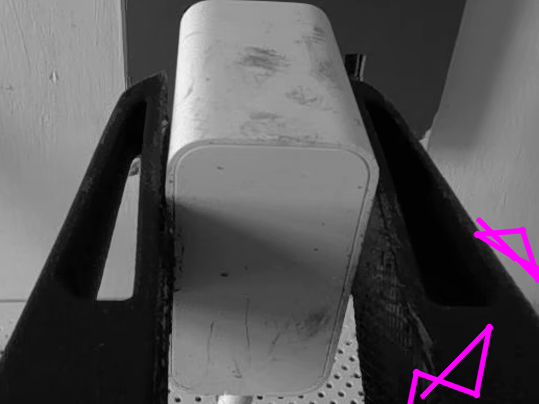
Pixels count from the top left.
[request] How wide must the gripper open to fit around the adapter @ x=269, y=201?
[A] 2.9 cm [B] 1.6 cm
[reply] [A] 2.9 cm
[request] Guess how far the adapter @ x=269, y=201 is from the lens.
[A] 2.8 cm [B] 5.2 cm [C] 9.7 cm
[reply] [C] 9.7 cm
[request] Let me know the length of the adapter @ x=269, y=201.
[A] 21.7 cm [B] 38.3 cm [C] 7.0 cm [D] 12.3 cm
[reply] [C] 7.0 cm
